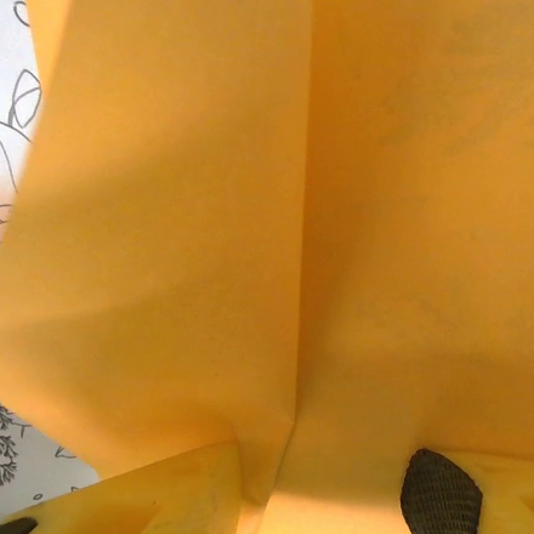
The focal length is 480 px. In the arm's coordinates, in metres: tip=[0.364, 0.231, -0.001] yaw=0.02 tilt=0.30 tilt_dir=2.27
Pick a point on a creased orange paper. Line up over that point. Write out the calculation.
Creased orange paper: pixel (429, 126)
Where the gripper would land: (343, 461)
Error right in the image: about 0.015 m
Error up in the image: about 0.062 m
Image right, in the arm's axes = (cos(yaw), sin(yaw)) = (cos(0.02), sin(0.02)) = (1.000, 0.020)
Image up, in the arm's axes = (-sin(yaw), cos(yaw)) = (-0.020, 1.000)
Move = error right * image right + error up * image up = 0.015 * (1.000, 0.020) + 0.062 * (-0.020, 1.000) = (0.014, 0.062) m
Goal = tip + move = (0.364, 0.231) + (0.014, 0.062) = (0.378, 0.293) m
Distance to move = sqrt(0.014^2 + 0.062^2) = 0.064 m
Lined up before the move (within 0.02 m)? 0.064 >= 0.02, so no
